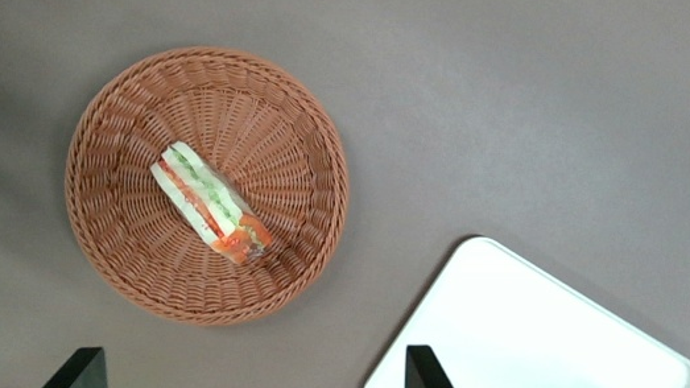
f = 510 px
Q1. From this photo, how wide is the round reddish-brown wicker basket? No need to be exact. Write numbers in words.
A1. Eleven inches.

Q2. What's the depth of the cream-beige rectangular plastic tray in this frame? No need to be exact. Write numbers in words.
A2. Twenty-five inches.

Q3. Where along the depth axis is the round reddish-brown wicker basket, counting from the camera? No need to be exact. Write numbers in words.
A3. Twenty-two inches.

